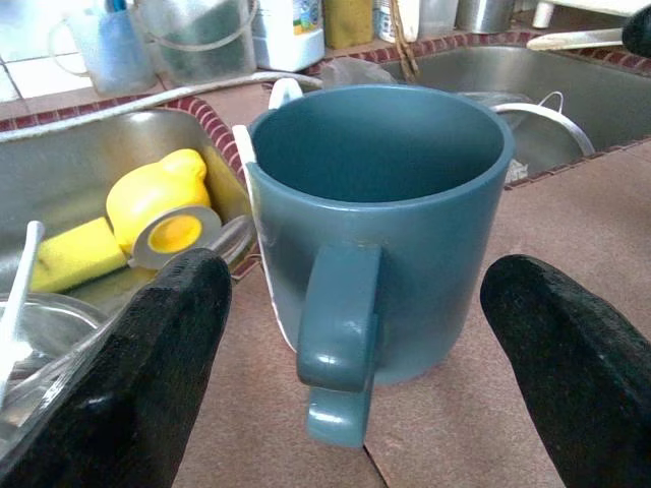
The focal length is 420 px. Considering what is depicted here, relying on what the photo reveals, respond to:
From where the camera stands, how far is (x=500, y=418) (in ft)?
0.494

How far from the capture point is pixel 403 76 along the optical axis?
570mm

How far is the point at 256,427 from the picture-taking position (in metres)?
0.153

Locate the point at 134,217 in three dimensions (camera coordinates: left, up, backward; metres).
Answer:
(0.189, 0.025, -0.406)

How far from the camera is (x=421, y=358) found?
0.140 m

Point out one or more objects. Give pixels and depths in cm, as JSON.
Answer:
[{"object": "teal mug", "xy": [378, 229], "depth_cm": 9.8}]

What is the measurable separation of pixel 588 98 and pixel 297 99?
0.538 metres

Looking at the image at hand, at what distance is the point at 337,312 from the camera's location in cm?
9.4

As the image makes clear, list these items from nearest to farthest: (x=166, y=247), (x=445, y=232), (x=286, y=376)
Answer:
(x=445, y=232) → (x=286, y=376) → (x=166, y=247)

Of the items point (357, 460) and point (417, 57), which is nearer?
point (357, 460)

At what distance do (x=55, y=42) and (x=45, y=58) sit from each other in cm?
2.2

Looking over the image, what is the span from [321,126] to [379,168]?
3.1cm

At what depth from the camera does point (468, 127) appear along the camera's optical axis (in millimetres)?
140

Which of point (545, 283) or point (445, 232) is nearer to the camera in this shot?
point (545, 283)

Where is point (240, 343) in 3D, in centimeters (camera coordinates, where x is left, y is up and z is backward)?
(3.8, -4.6, -18.3)

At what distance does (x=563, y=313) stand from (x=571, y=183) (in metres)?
0.241

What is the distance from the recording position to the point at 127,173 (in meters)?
0.458

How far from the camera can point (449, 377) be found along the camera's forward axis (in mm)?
165
